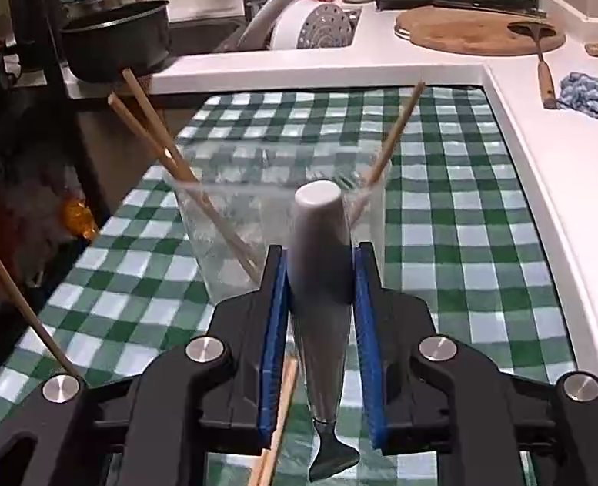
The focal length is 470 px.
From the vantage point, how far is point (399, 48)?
789 millimetres

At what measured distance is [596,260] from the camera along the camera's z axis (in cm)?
33.2

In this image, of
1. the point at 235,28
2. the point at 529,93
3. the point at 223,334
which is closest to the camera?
the point at 223,334

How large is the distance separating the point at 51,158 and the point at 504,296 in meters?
0.952

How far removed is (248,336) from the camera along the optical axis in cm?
9.3

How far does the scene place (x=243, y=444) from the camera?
0.075 m

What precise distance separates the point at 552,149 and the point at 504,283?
0.582ft

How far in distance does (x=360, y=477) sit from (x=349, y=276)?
233mm

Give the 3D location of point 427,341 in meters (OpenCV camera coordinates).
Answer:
(0.024, 0.019, 0.086)

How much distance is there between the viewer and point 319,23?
2.897 feet

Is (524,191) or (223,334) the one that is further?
(524,191)

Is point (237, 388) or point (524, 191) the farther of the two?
point (524, 191)

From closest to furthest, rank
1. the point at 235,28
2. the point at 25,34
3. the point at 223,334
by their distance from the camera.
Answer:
the point at 223,334 → the point at 25,34 → the point at 235,28

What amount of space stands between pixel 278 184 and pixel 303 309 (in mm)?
197

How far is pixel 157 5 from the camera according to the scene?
0.845 metres

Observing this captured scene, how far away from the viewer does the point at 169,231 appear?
1.724 ft

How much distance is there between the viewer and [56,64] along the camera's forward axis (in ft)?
2.651

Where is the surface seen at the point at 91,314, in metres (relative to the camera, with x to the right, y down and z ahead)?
(-0.202, 0.077, 0.431)

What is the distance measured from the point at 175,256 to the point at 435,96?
0.489m

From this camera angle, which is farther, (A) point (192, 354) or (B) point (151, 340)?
(B) point (151, 340)

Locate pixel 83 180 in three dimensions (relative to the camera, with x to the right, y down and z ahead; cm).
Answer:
(-48.5, -12.2, 98.0)

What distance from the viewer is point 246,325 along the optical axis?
96 millimetres

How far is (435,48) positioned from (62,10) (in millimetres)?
850
